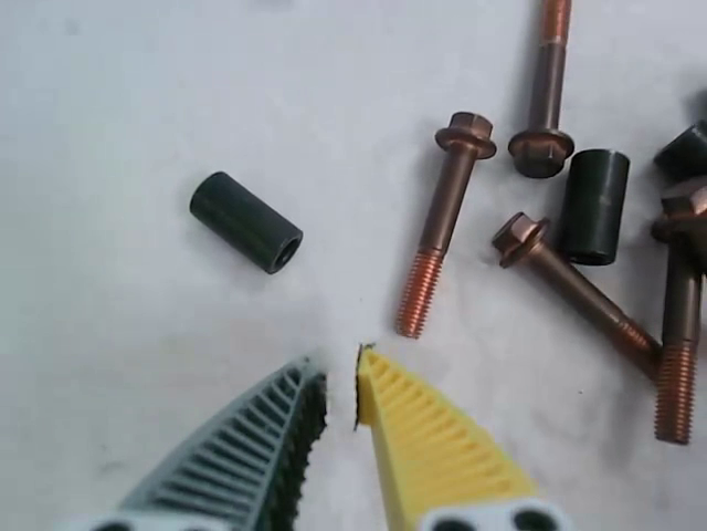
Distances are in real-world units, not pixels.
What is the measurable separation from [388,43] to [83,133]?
12.0 centimetres

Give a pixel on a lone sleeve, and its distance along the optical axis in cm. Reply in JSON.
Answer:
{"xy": [246, 221], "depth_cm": 16.4}

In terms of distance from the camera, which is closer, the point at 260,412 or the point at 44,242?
the point at 260,412

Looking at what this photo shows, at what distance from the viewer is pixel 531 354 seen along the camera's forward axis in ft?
0.555

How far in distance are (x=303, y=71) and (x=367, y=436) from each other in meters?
0.134

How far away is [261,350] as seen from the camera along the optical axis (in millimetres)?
171

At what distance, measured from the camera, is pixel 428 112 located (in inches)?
7.31

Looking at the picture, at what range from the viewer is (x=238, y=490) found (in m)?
0.085

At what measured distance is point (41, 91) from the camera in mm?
191

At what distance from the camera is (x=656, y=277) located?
173mm

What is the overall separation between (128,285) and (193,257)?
0.025 m

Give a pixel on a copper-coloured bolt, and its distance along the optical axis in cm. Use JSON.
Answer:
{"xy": [449, 221], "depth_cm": 17.0}

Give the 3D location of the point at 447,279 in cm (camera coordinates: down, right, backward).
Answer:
(0.5, 3.2, -17.4)

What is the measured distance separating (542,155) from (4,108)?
199mm

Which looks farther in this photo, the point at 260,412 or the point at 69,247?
the point at 69,247

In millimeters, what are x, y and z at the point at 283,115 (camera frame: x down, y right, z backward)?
(-56, -27, -187)

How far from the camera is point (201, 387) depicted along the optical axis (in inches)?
6.64

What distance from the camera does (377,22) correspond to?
19.3cm

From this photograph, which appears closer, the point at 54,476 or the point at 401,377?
the point at 401,377
